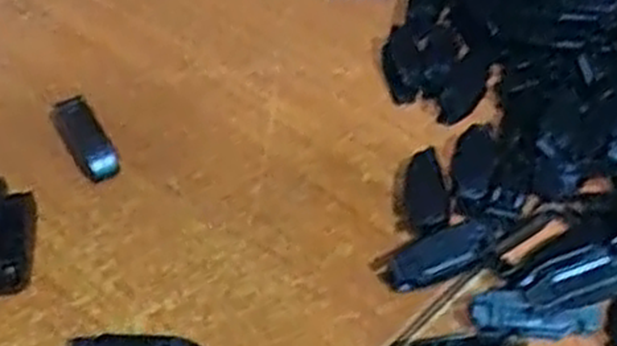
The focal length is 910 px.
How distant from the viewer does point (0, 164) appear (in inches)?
17.89

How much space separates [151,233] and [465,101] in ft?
0.573

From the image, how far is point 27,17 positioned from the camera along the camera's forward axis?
54.9 cm

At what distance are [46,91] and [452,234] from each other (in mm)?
239

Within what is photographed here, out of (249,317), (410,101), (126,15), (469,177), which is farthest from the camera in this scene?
(126,15)

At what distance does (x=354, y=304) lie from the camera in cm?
39.1

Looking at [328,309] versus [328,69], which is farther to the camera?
[328,69]

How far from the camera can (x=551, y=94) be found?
1.483 feet

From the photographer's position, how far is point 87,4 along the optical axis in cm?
55.3

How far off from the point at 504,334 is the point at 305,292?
86mm

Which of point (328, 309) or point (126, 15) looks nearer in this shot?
point (328, 309)

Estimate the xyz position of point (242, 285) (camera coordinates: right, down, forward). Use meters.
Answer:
(-0.029, 0.050, 0.399)

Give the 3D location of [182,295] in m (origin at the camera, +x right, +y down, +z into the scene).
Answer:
(-0.055, 0.053, 0.396)

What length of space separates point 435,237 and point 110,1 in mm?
269

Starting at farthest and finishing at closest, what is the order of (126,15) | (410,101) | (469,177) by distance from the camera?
(126,15), (410,101), (469,177)

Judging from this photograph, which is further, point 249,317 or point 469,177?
point 469,177

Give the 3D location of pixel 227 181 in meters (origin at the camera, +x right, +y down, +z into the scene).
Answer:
(-0.039, 0.004, 0.444)

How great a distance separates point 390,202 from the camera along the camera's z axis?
434 millimetres

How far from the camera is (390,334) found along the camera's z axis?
1.245 ft

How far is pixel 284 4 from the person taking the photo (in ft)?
1.795

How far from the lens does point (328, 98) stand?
487 millimetres

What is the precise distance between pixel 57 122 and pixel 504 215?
0.748 ft

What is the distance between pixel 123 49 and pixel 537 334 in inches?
10.99
